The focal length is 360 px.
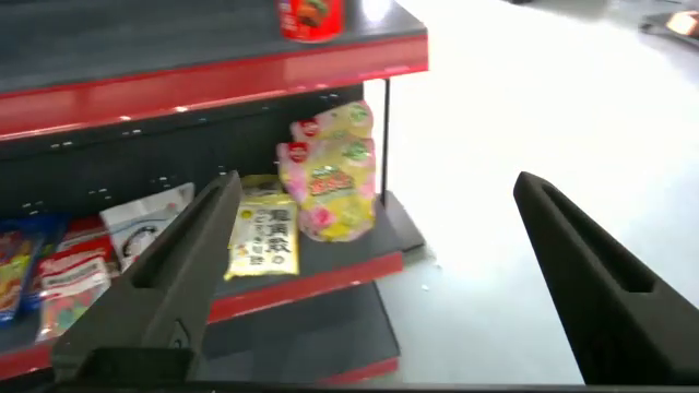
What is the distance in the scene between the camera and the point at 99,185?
2.435 feet

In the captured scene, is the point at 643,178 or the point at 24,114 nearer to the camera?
the point at 24,114

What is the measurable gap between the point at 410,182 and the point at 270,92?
1245mm

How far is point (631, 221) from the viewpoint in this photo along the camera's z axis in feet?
4.727

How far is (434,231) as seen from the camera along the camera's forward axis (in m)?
1.389

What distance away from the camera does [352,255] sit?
692mm

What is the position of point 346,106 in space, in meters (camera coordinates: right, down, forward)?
(-0.010, -0.171, 0.689)

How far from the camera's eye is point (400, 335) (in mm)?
1115

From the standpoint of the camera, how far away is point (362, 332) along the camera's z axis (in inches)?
40.08

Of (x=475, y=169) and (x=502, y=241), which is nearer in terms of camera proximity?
(x=502, y=241)

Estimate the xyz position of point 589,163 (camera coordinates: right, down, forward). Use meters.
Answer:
(1.092, -0.154, 1.674)

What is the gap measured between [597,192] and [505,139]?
1.507ft

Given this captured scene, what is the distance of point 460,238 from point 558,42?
1.903m

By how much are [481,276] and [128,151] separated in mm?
1112

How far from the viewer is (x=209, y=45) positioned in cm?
37.7

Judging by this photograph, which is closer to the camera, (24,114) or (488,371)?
(24,114)

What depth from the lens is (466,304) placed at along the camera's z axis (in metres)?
1.191

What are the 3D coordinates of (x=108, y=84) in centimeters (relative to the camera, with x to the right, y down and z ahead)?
(-22.4, -10.3, 32.9)

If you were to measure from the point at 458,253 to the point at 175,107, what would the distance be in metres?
1.163

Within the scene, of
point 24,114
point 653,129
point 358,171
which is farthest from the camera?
point 653,129

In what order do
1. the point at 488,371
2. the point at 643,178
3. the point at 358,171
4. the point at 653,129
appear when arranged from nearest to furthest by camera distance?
the point at 358,171 → the point at 488,371 → the point at 643,178 → the point at 653,129

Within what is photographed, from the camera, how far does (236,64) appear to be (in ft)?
1.149

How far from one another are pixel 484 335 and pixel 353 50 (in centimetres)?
103.2
